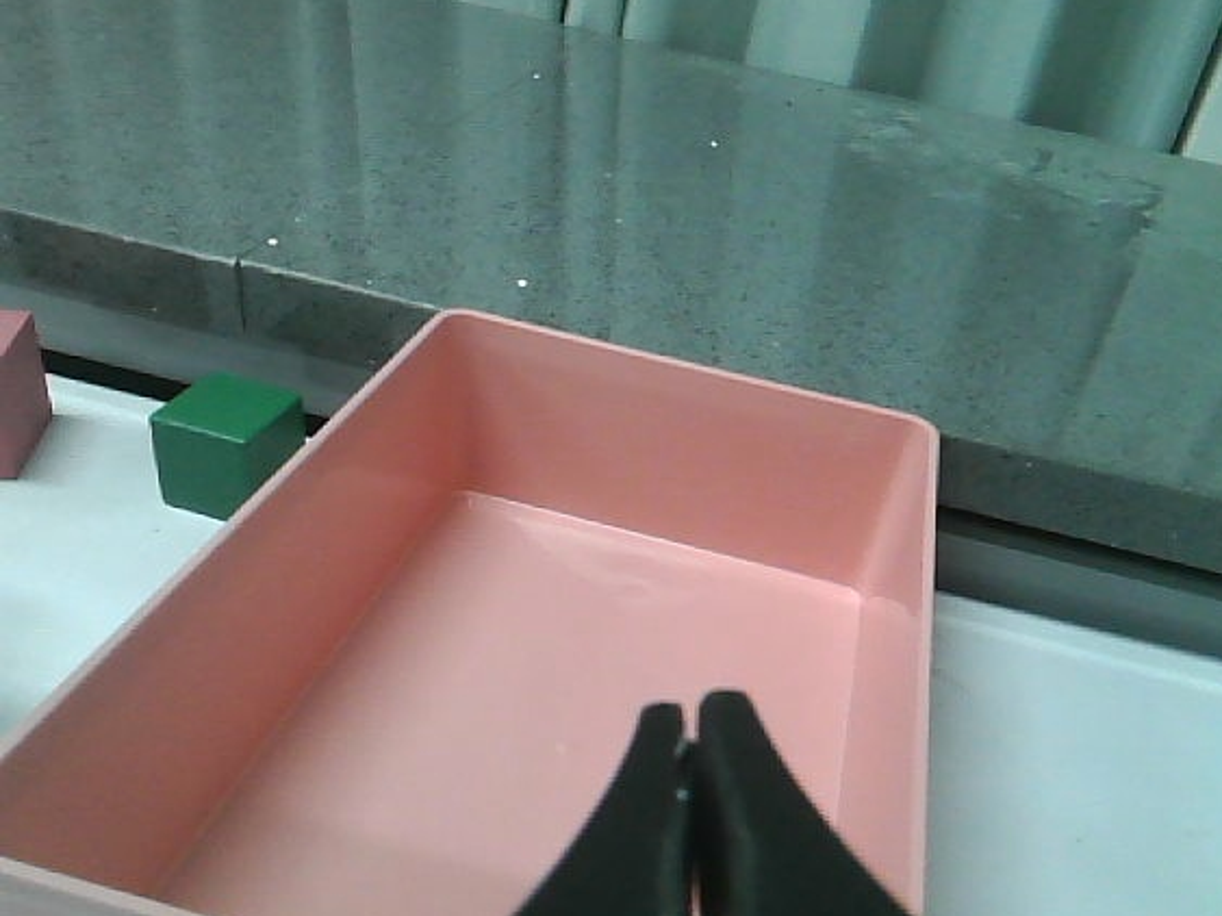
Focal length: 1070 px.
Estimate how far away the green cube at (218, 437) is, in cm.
51.0
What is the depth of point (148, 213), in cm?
55.3
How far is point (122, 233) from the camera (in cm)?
53.2
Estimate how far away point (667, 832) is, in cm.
8.5
